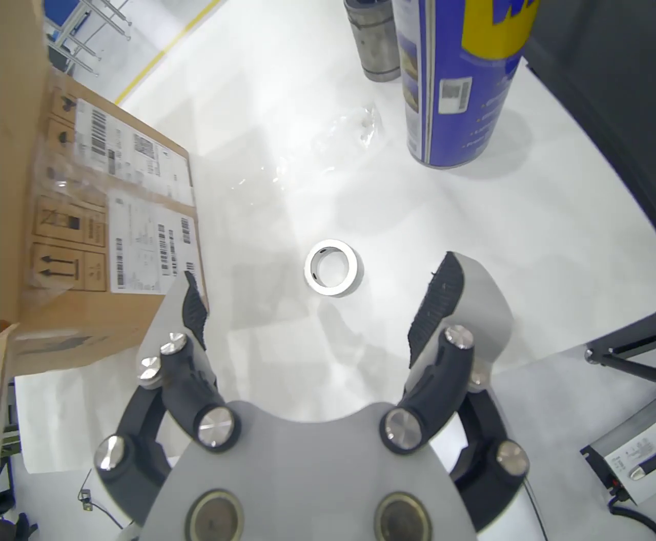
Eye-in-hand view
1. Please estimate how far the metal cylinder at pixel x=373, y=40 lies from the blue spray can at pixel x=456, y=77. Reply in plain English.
The metal cylinder at pixel x=373, y=40 and the blue spray can at pixel x=456, y=77 are 12.2 cm apart.
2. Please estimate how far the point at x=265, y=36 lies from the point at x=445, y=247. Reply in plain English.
The point at x=265, y=36 and the point at x=445, y=247 are 35.6 cm apart.
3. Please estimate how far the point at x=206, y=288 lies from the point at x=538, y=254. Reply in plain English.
The point at x=206, y=288 and the point at x=538, y=254 are 31.0 cm apart.
